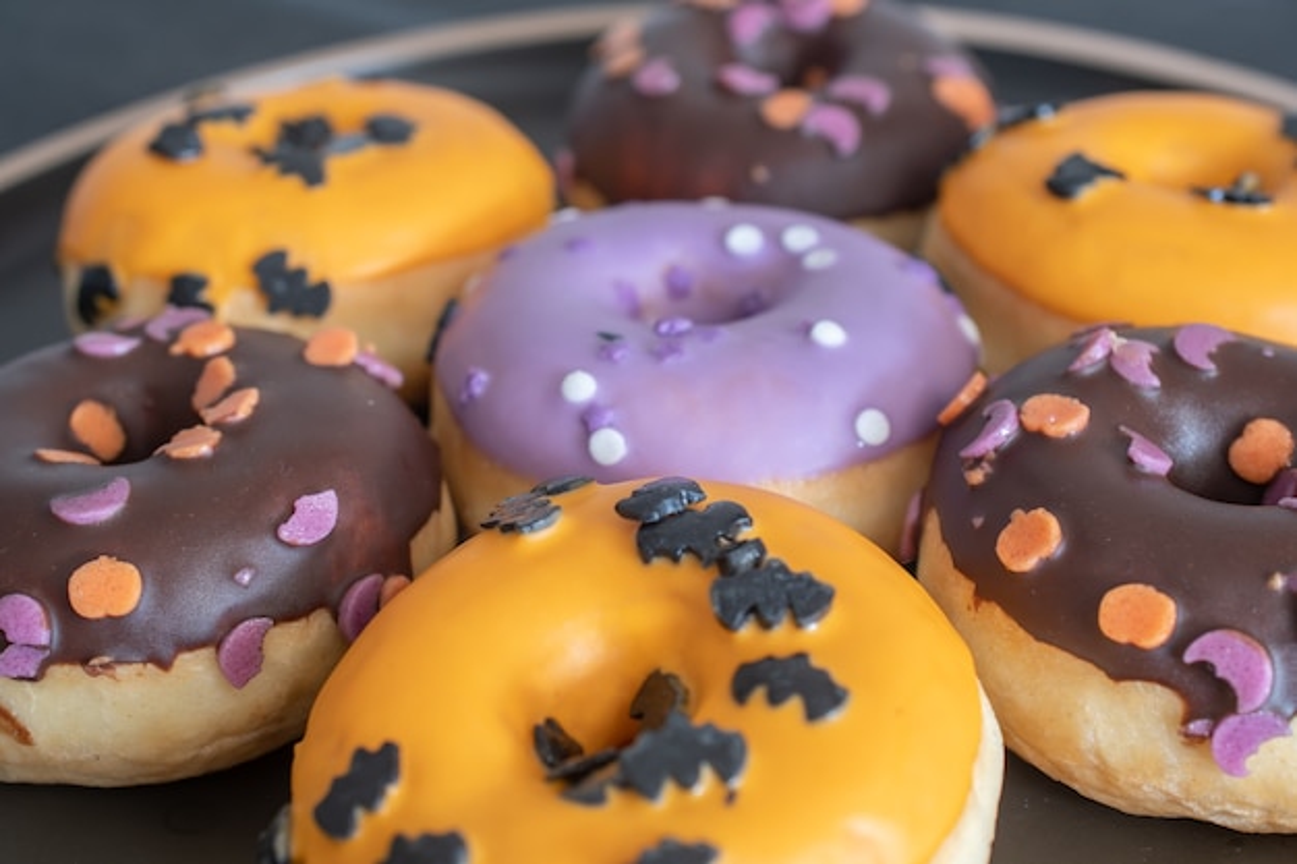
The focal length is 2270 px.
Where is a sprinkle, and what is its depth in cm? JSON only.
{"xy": [1235, 664], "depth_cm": 27.5}
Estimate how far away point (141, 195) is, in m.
0.371
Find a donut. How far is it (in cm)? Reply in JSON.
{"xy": [703, 359], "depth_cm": 32.6}
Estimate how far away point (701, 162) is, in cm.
39.1
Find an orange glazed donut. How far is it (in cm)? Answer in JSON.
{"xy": [303, 212], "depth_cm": 36.6}
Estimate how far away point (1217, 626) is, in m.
0.278
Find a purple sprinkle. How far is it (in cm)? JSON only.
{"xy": [92, 502], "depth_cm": 29.7}
